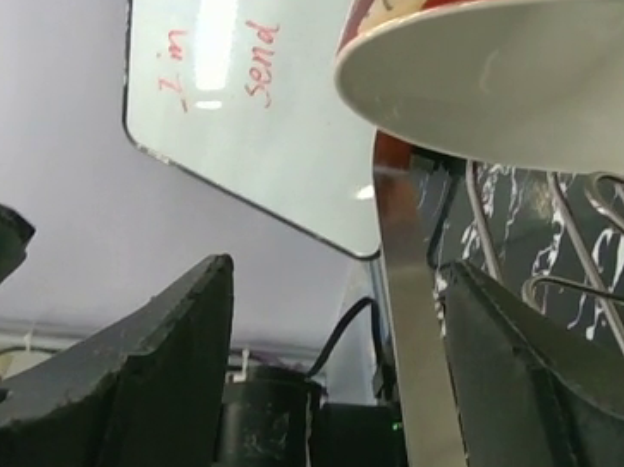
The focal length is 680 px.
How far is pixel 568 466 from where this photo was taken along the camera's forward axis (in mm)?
69

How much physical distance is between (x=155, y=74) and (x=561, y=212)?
0.428 metres

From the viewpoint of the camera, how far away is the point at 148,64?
2.045 feet

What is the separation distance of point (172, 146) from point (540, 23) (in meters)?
0.515

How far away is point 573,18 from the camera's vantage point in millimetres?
182

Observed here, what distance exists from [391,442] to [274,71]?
307mm

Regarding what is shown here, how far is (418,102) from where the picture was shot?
0.189 meters

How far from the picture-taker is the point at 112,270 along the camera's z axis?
0.809m

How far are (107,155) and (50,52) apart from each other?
12.0cm

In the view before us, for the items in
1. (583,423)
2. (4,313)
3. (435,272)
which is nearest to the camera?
(583,423)

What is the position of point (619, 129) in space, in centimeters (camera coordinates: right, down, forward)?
(8.9, -3.0, 18.8)

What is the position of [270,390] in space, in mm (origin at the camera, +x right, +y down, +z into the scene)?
(-28, 108, 474)

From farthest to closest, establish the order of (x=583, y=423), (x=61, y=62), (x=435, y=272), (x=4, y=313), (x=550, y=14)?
(x=4, y=313) > (x=61, y=62) > (x=435, y=272) > (x=550, y=14) > (x=583, y=423)

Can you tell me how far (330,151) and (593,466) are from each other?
0.518 metres

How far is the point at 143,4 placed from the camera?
593 mm

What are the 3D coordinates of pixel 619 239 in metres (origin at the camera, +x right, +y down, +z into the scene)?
(0.128, 0.003, 0.275)

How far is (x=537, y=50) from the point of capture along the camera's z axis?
18.9 centimetres

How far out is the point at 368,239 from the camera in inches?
23.44

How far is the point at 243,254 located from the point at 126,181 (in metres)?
0.160

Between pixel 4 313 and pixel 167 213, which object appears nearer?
pixel 167 213

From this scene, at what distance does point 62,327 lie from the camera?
860mm
